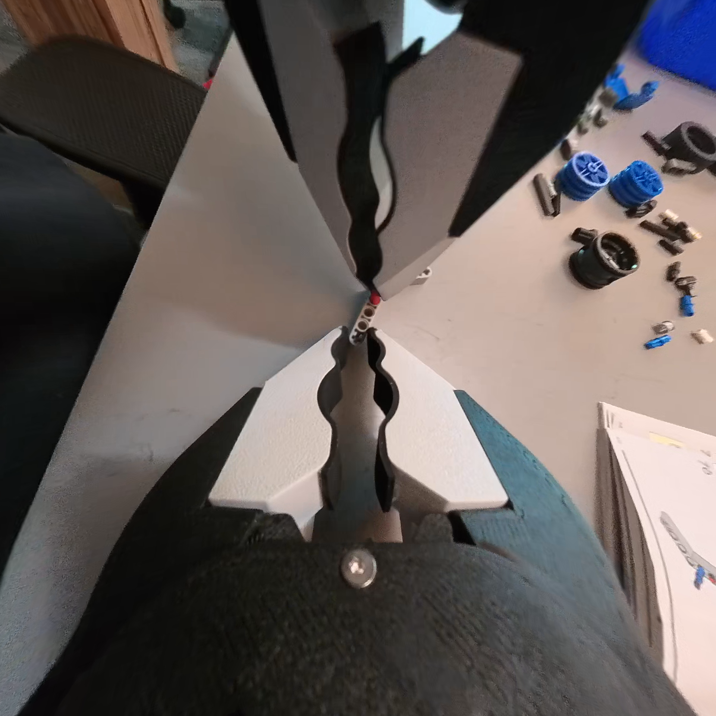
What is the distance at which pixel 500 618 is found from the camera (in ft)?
0.145

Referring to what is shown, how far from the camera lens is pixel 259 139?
17.8 centimetres

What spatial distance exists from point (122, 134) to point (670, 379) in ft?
1.287

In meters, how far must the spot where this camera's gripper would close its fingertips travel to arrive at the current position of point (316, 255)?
0.050

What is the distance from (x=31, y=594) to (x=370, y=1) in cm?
20.7

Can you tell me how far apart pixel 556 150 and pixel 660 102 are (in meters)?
0.162

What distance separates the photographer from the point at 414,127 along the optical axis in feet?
0.228

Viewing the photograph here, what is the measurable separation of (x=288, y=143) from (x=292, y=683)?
12.6 centimetres

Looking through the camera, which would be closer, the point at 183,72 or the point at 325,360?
the point at 325,360

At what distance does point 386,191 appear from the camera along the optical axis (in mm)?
186

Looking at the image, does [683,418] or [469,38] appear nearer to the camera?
[469,38]

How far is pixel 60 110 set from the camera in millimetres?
198

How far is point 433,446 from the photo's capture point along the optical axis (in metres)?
0.075

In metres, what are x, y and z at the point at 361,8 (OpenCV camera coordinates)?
(0.001, -0.081, 0.069)

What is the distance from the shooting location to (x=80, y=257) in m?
0.128

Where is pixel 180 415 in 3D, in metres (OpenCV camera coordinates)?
(-0.077, 0.025, 0.130)

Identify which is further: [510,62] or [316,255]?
[316,255]

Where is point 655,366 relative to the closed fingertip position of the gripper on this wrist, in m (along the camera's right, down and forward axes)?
(0.190, 0.020, 0.040)

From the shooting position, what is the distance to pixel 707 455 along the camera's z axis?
6.95 inches

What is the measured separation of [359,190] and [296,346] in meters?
0.076

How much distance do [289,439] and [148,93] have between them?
0.282 meters

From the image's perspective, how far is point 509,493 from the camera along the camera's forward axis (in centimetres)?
6.5

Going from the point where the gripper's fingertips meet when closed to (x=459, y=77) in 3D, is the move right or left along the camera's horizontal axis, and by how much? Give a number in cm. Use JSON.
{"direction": "right", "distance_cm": 2.0}

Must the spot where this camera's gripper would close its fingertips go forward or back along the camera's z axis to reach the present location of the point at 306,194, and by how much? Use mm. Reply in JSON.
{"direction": "forward", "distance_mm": 22}

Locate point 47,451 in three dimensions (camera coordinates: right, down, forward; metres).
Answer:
(-0.119, 0.036, 0.115)

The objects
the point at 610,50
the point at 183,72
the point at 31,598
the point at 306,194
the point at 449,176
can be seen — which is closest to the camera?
the point at 610,50

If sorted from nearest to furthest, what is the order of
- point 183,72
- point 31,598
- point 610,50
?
1. point 610,50
2. point 31,598
3. point 183,72
